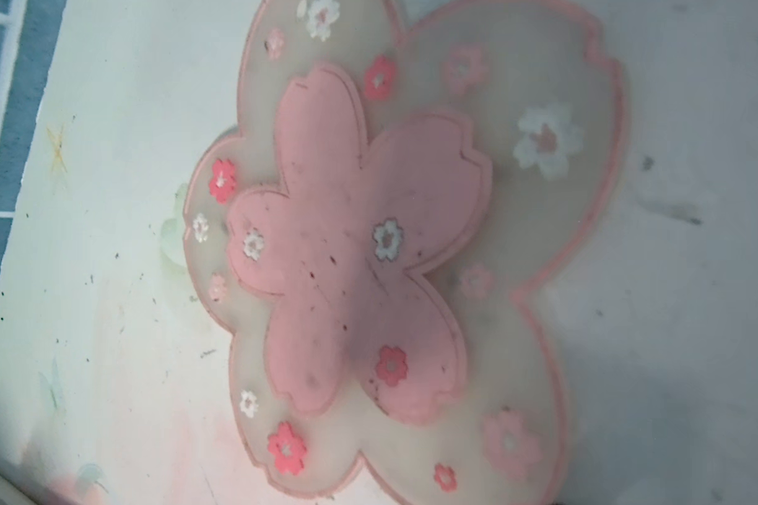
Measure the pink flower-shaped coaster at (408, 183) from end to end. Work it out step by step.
Physical size ≈ 12.5 cm
Edges: (349, 478), (432, 13)
Size in the image = √((432 − 349)² + (478 − 13)²) = 472 px
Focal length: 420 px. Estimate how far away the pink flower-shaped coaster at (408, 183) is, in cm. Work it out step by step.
Depth = focal length × physical size / size in the image = 420 × 12.5 / 472 = 11.1 cm
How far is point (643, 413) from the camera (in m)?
0.084
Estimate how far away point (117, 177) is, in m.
0.208
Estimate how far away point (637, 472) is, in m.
0.086
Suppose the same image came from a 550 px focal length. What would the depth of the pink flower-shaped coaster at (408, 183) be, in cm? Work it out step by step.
Depth = focal length × physical size / size in the image = 550 × 12.5 / 472 = 14.6 cm
